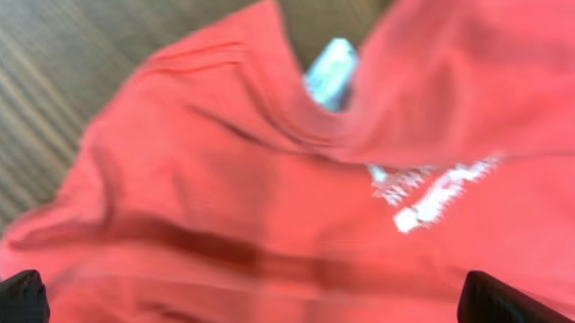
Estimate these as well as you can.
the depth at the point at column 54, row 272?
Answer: From where the picture was taken, the point at column 54, row 272 is about 17.9 centimetres away.
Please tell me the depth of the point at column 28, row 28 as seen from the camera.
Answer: Looking through the camera, the point at column 28, row 28 is about 15.1 centimetres away.
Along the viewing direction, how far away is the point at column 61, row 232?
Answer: Seen from the camera, the point at column 61, row 232 lies at a depth of 17.5 centimetres.
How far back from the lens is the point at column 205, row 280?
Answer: The point at column 205, row 280 is at a depth of 20.9 centimetres.
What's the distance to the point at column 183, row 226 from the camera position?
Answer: The depth of the point at column 183, row 226 is 19.6 centimetres.
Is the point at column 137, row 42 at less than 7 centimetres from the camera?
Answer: No
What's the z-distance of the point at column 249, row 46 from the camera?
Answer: Judging by eye, the point at column 249, row 46 is 18.2 centimetres from the camera.
